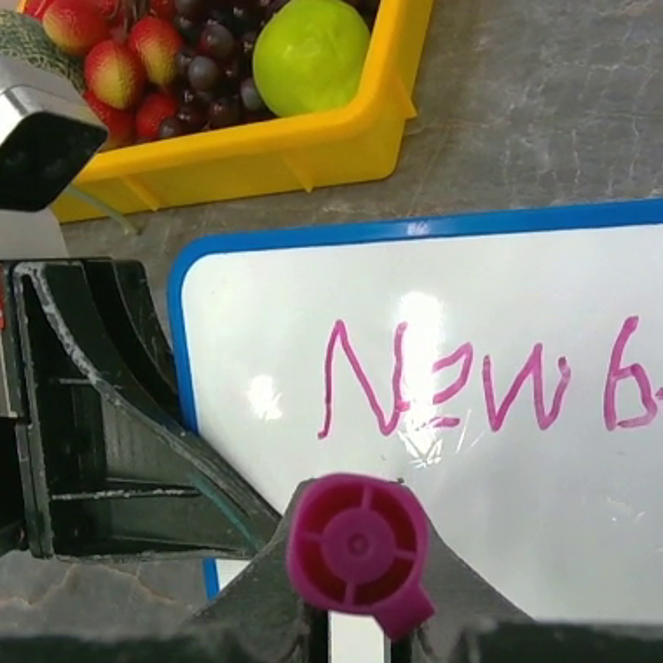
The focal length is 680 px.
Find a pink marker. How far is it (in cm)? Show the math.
Location: (358, 550)
Opposite edges: (360, 475), (360, 615)
Span in pixels = 615 − 475 = 140 px
Actual span ≈ 1.6 cm
Depth = focal length × actual span ÷ span in pixels = 680 × 1.6 ÷ 140 = 7.8 cm
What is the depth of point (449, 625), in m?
0.078
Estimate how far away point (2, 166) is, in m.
0.205
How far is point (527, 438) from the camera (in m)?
0.186
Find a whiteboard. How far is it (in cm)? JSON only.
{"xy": [653, 559], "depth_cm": 17.8}
